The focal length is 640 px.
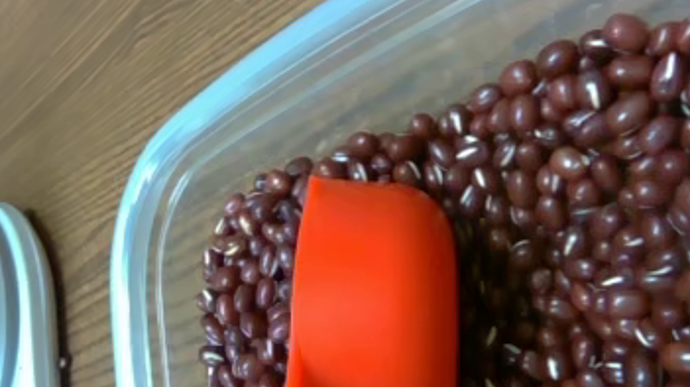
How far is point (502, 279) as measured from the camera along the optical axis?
0.446 feet

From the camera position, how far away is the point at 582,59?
124 mm

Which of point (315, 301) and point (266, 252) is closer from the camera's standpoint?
point (315, 301)

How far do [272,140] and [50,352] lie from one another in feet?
0.783

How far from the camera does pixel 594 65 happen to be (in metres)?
0.123

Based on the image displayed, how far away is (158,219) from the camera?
163 mm

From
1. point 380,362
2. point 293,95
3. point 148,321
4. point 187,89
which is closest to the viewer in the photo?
point 380,362

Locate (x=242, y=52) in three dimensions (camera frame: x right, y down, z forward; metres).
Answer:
(-0.042, -0.056, 0.261)

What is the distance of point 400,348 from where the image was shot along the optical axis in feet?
0.375

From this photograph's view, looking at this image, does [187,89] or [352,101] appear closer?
[352,101]

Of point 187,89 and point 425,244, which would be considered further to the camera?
point 187,89

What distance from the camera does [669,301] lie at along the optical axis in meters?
0.114

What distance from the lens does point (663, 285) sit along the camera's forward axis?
0.116 m

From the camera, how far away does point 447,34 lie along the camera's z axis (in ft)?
0.401

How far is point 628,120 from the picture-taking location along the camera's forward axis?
0.382 ft

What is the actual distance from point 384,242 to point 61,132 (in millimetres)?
302

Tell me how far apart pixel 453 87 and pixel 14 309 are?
280 millimetres

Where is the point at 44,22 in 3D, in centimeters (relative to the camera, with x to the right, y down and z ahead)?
(-19.0, -10.7, 39.9)

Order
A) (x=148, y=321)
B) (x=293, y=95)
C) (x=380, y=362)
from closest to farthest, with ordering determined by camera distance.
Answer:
(x=380, y=362)
(x=293, y=95)
(x=148, y=321)

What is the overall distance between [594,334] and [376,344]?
0.045 m

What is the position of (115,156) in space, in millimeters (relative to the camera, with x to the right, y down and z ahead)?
(-117, -19, 319)

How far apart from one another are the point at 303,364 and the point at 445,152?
5.9cm

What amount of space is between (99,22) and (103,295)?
5.90 inches
